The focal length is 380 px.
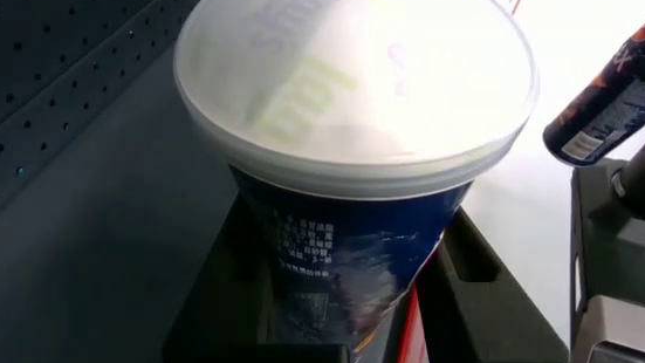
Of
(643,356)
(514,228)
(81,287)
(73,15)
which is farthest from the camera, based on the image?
(514,228)

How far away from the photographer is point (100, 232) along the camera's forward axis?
0.266 metres

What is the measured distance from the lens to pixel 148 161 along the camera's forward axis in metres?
0.308

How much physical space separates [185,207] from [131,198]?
0.043m

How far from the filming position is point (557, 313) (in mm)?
455

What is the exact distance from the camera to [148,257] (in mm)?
256

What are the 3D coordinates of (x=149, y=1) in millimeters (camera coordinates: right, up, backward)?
(-171, 177, -371)

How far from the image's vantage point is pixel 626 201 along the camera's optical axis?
45.8cm

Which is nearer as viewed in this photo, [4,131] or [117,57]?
[4,131]

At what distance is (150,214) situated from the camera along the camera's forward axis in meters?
0.276

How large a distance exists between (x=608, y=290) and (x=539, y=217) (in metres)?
0.131

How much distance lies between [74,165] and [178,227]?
11.2 centimetres

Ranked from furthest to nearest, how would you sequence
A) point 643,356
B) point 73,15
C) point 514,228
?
point 514,228, point 643,356, point 73,15

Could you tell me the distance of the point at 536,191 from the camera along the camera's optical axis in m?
0.549

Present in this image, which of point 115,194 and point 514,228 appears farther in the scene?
point 514,228

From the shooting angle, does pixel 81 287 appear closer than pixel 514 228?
Yes

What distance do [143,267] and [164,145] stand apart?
4.36 inches

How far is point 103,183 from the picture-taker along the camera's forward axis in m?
0.293

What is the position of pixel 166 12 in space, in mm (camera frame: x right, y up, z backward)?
(-163, 177, -395)

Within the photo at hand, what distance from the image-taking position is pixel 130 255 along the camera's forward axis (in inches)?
10.09

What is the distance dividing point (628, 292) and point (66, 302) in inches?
20.41

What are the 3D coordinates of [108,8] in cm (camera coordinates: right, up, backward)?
(-18.8, 15.1, -32.8)

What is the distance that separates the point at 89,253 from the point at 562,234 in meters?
0.545
